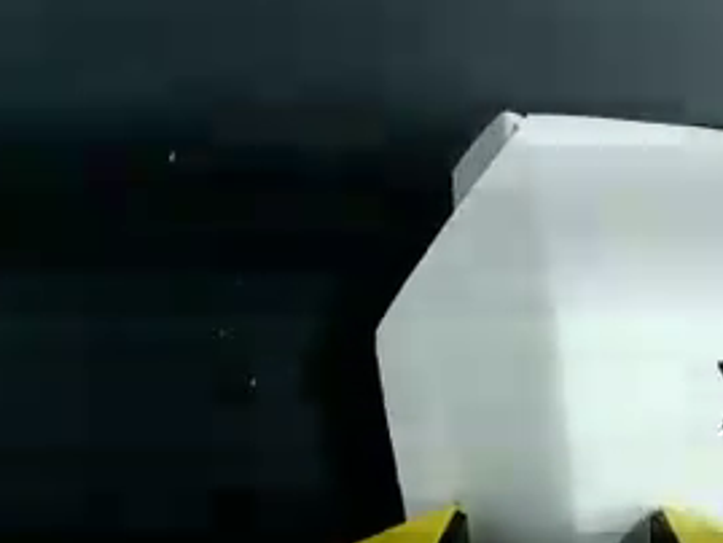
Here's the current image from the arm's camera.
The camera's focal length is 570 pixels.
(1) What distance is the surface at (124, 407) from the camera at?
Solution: 4.9 in.
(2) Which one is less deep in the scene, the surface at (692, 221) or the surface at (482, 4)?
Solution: The surface at (692, 221).
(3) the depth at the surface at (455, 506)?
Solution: 4.3 in.
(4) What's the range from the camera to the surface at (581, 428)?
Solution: 3.8 in.
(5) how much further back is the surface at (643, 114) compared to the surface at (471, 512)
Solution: 1.7 in.
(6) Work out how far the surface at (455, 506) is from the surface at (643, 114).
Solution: 4.8 in.
